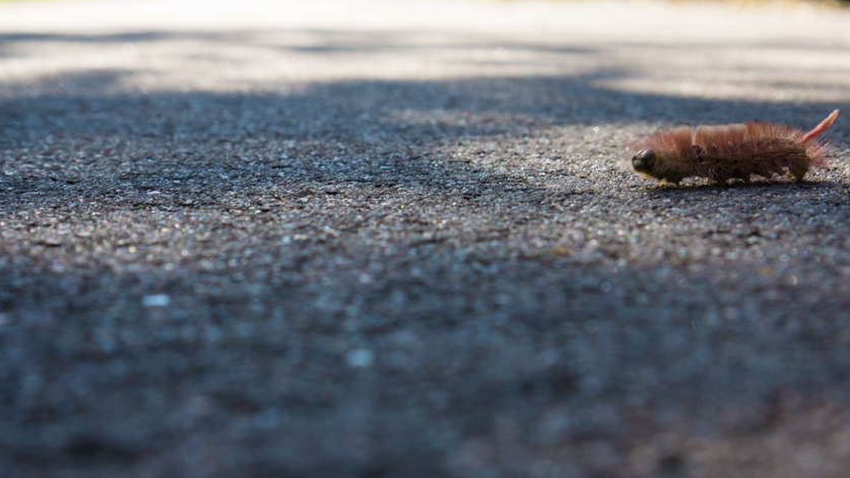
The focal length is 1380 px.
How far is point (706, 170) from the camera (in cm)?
27.7
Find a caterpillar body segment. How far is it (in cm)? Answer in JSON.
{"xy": [731, 152], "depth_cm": 27.7}
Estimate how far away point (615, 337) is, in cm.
24.7
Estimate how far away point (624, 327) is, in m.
0.248
